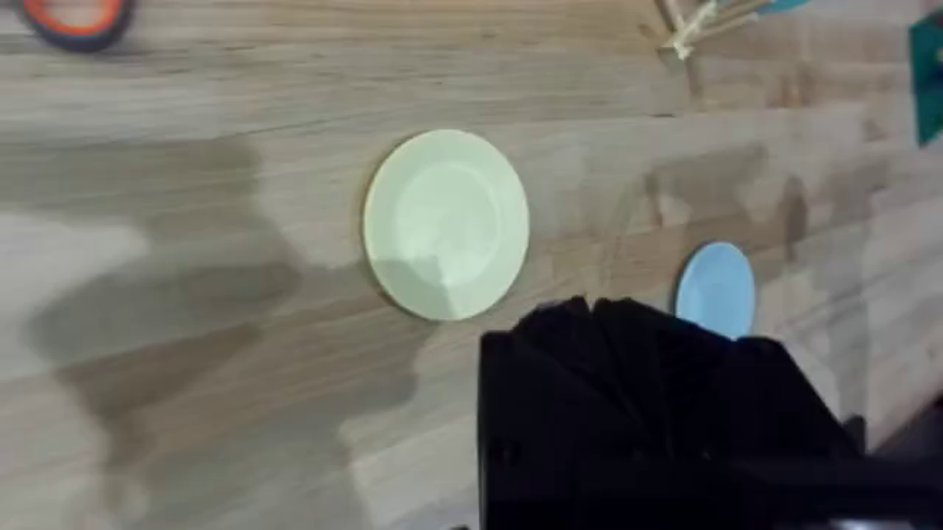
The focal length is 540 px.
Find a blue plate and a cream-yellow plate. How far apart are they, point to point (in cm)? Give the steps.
Blue plate: pixel (715, 299), depth ≈ 48.2 cm
Cream-yellow plate: pixel (447, 223), depth ≈ 32.8 cm
Offset across the image ≈ 24.2 cm
Depth offset = 48.2 - 32.8 = 15.4 cm
Straight-line distance = sqrt(offset across the image^2 + depth offset^2) = sqrt(24.2^2 + 15.4^2) = 28.7 cm
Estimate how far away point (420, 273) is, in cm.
32.0
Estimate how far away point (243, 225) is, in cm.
26.8
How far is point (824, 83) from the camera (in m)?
0.57
